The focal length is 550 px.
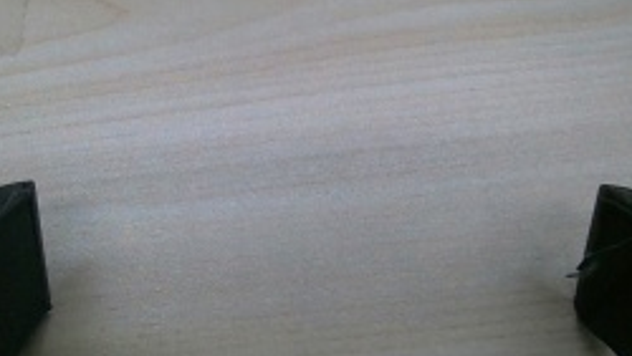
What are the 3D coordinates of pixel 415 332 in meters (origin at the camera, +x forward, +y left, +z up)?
(0.100, -0.018, -0.027)

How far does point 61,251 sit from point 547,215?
0.308ft

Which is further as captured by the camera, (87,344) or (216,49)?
(216,49)

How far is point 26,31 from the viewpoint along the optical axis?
0.395 feet

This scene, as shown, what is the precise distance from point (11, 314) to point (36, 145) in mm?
49

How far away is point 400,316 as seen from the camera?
0.10 m

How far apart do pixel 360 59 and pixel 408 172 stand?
0.03 meters

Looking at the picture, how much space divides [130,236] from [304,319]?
0.120ft

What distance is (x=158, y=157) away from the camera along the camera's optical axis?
110 millimetres

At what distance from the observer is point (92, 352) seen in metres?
0.09

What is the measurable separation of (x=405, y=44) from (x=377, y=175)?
3.4cm

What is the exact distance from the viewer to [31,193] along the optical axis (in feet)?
0.25

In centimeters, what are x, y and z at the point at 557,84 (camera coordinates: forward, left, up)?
(12.5, -5.2, 2.0)

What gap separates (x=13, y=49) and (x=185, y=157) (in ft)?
0.16

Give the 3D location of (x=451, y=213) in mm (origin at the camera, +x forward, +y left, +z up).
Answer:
(110, -26, -7)

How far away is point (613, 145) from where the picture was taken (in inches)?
4.69

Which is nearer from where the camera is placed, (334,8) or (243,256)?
(243,256)

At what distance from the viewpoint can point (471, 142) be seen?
117mm

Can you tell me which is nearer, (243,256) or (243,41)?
(243,256)

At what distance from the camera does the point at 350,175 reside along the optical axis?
112 mm

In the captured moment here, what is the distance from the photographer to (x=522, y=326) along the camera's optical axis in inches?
4.00
